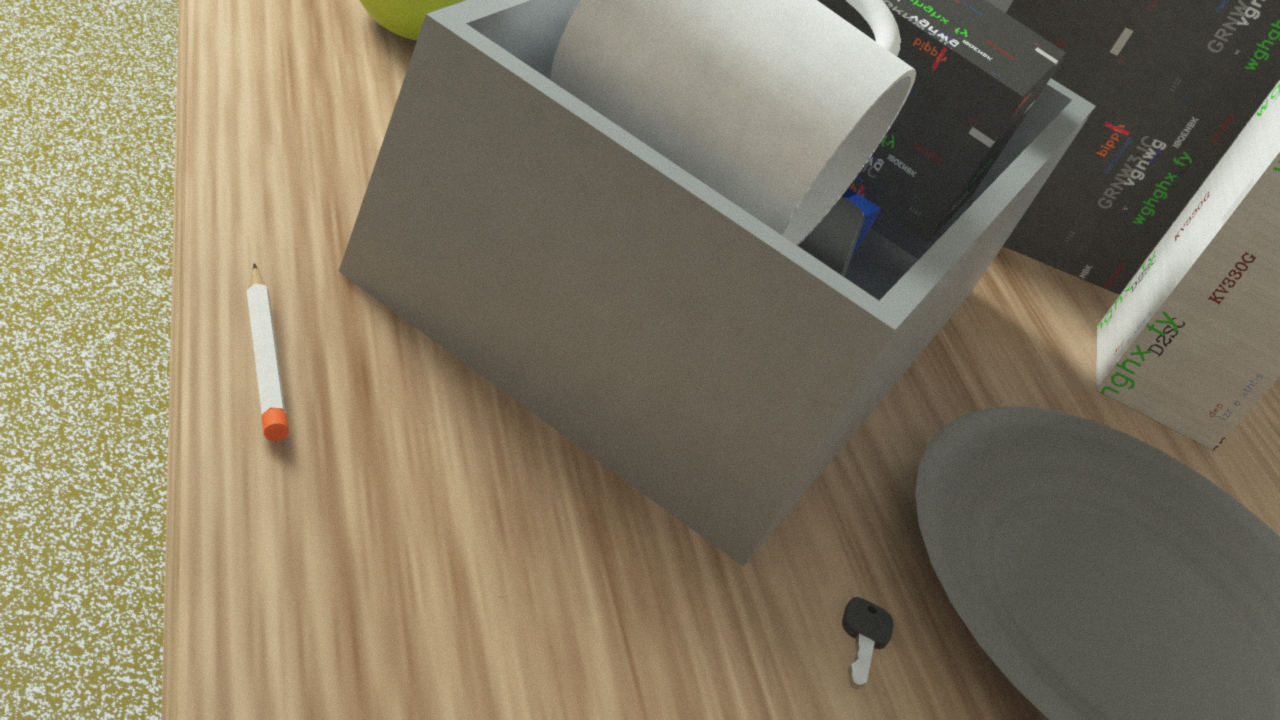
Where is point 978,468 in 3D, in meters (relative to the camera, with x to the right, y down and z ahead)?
(0.147, 0.047, 0.642)

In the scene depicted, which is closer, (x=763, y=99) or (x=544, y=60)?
(x=763, y=99)

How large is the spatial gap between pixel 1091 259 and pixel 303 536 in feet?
1.748

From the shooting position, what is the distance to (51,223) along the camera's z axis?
1.506m

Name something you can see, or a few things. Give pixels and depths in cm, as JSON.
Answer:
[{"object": "key", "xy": [866, 635], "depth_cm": 54.7}]

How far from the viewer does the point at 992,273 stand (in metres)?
0.820

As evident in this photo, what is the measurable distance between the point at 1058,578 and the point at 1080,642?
35mm

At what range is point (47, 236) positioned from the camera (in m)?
1.489

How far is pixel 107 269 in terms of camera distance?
58.55 inches

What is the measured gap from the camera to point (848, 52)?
0.538 meters

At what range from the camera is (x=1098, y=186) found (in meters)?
0.822

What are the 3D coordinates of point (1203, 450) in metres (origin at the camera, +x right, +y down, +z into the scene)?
(0.290, 0.047, 0.761)

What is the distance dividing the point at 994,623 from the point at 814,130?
201mm

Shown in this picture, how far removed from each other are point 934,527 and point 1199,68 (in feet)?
1.112

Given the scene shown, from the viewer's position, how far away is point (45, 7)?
5.891 feet

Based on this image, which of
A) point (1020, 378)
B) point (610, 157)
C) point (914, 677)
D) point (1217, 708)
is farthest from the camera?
point (1020, 378)

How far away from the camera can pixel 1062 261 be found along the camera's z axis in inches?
33.54

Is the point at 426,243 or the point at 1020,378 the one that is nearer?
the point at 426,243
